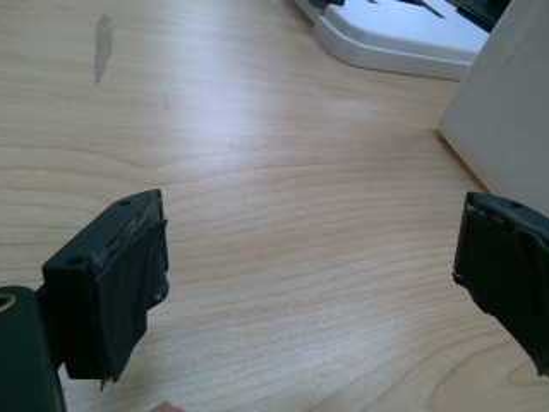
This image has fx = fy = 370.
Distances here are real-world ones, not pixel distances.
Pixel (208, 256) is how far from pixel (241, 66)?
My estimate is 0.197 m.
Pixel (494, 330) is how far from pixel (2, 160)?
My estimate is 0.248 m.
Pixel (84, 280) is how far from pixel (354, 84)?
My estimate is 0.325 m.
Pixel (354, 84): less than 0.84 m from camera? Return a boolean.
true
Distance from camera: which is greater, pixel (208, 256) or pixel (84, 280)?
pixel (208, 256)
